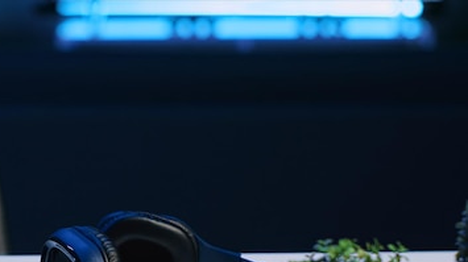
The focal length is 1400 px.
Point (324,223) sits 7.4 ft from the camera.
For point (323,36) versus the headphone ear cushion seen at (153,254), the deeper object is point (323,36).
In camera coordinates, point (343,141) has a depth of 7.3 ft.
The actual distance between the blue light strip seen at (240,28) and the headphone ear cushion seen at (153,254) is close to 4.7 ft.
The range from the camera to the blue light strip seen at (240,28) is 8.4 ft.
